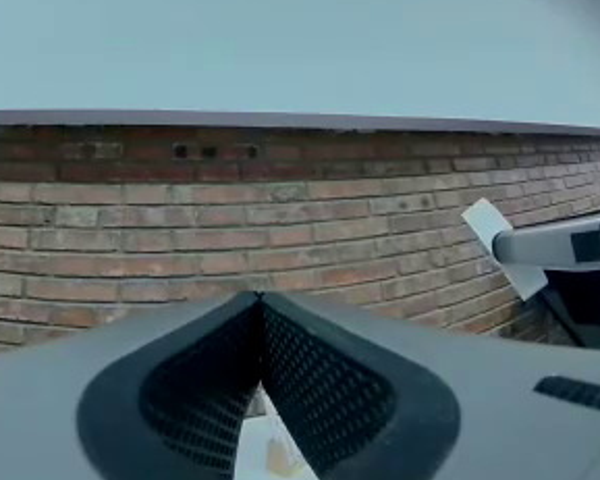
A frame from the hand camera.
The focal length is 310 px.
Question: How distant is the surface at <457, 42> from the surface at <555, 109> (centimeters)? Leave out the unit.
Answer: 62.0

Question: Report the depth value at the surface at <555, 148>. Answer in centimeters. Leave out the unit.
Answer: 132.9

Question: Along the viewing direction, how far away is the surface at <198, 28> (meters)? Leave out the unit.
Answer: 0.685

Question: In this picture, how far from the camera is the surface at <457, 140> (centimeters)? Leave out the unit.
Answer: 111.3

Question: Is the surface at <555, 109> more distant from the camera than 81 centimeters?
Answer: yes

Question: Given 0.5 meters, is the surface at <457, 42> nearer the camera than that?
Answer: no

